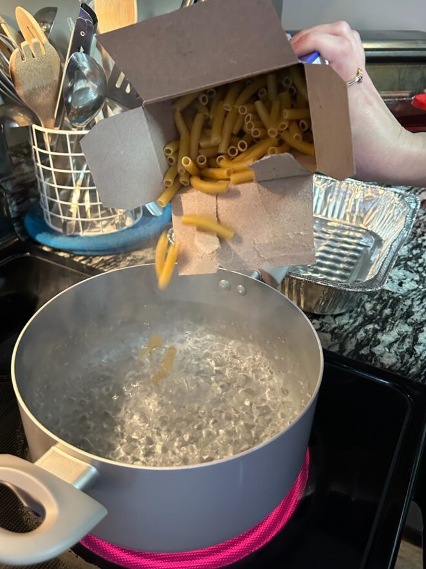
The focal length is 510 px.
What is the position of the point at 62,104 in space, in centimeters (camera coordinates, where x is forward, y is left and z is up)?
(62, 18, 22)

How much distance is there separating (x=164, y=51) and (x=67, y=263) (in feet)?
1.24

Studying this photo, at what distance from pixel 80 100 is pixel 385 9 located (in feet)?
3.09

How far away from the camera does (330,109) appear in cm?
31

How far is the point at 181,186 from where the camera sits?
409 millimetres

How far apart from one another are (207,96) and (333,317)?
0.30 m

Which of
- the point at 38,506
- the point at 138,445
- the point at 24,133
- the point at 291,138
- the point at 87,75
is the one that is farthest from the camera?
the point at 24,133

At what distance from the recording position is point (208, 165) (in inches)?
15.7

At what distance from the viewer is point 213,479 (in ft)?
0.99

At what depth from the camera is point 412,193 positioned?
2.97 ft

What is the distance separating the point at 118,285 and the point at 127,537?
0.24m

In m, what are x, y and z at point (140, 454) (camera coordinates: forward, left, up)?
(0.42, 0.06, -0.14)

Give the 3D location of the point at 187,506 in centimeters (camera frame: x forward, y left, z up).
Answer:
(31, 2, -14)

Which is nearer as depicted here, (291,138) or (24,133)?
(291,138)

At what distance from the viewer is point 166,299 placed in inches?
21.5

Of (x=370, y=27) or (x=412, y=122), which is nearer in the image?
(x=412, y=122)

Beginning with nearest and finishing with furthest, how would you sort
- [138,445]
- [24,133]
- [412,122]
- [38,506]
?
[38,506] → [138,445] → [24,133] → [412,122]

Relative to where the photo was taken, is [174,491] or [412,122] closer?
[174,491]

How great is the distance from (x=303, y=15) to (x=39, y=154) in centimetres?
91

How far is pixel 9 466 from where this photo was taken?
27cm

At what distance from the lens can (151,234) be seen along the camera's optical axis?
72 cm

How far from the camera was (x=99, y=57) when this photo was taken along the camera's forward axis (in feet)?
2.62

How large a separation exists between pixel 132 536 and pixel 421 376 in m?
0.32
